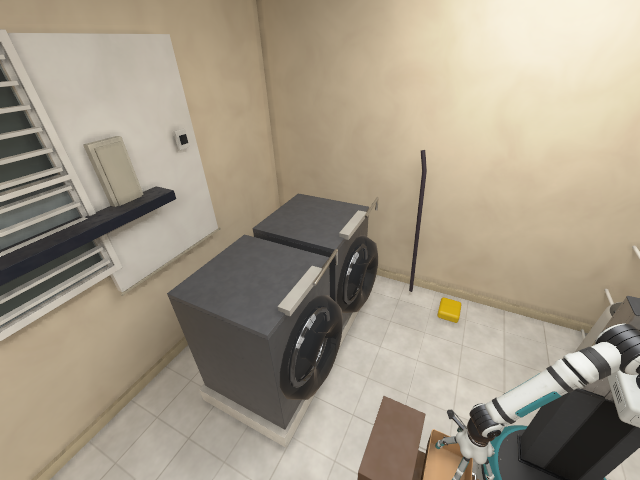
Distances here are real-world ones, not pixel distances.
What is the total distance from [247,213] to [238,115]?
882 millimetres

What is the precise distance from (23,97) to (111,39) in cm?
51.4

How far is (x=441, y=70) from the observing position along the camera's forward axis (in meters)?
2.095

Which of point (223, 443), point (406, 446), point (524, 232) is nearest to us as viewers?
point (406, 446)

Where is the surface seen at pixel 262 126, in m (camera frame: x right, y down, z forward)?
(-0.541, -1.069, 2.838)

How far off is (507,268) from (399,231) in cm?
95.7

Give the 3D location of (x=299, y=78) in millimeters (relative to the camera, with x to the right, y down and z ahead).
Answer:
(-175, -1382, 2579)

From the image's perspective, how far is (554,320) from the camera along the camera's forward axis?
8.527 ft

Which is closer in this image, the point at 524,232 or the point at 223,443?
the point at 223,443

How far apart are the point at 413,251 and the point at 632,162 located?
1.509m

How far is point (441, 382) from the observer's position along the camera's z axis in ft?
7.237

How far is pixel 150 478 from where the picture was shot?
5.799 feet

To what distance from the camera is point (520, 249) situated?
2459 mm

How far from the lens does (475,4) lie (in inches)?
72.79

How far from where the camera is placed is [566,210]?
2176 mm

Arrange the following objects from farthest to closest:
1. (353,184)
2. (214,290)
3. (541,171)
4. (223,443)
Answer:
(353,184) > (541,171) > (223,443) > (214,290)

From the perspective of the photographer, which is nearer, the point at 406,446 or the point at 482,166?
the point at 406,446

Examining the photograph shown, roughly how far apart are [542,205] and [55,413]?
11.344 ft

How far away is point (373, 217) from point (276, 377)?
182.2 centimetres

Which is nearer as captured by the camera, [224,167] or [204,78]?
[204,78]

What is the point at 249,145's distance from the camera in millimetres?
2734

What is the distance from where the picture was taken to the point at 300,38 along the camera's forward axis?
2412 millimetres

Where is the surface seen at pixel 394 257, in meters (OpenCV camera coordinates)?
(0.757, 0.178, 3.062)
